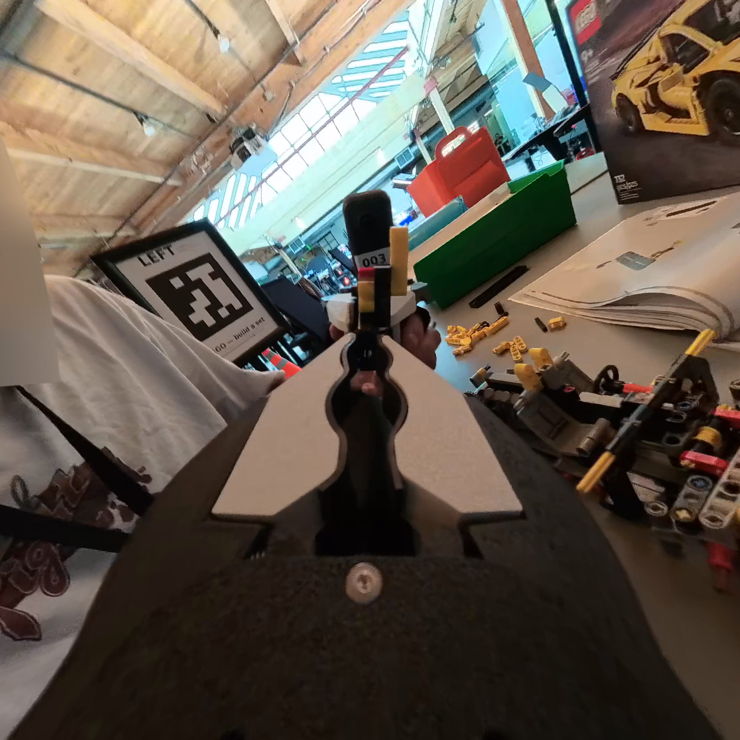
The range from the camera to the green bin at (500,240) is 53cm.
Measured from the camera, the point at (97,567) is 22cm away.
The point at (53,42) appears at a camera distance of 243cm.
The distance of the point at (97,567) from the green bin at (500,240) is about 63cm.
